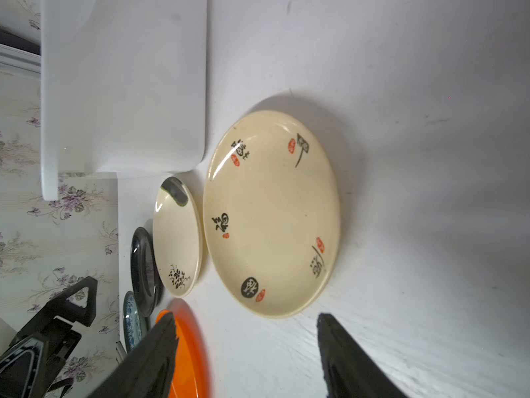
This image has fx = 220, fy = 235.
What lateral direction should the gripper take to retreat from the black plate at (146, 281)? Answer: right
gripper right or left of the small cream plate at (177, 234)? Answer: right
